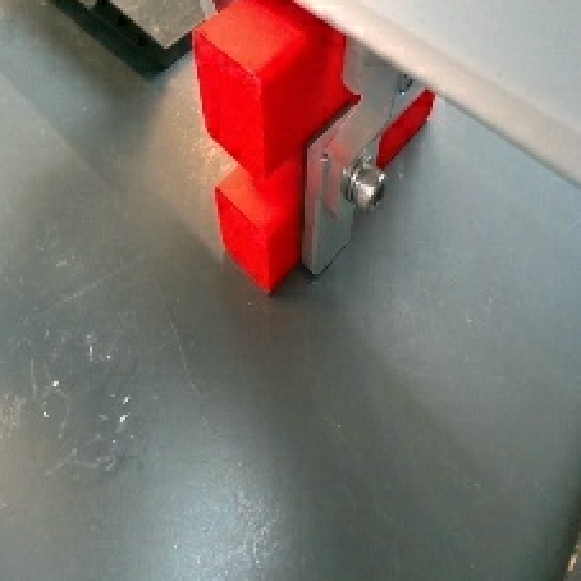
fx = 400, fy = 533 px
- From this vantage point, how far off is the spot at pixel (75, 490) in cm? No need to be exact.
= 11
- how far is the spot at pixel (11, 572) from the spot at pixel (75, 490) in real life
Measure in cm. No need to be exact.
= 2
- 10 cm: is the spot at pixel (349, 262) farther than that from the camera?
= yes
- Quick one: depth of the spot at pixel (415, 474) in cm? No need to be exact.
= 11
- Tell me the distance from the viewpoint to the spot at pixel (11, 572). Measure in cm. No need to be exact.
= 10
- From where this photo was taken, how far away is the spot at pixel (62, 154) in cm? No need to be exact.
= 17
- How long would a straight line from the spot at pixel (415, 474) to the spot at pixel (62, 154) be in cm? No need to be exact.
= 17
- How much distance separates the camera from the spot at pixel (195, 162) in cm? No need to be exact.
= 17
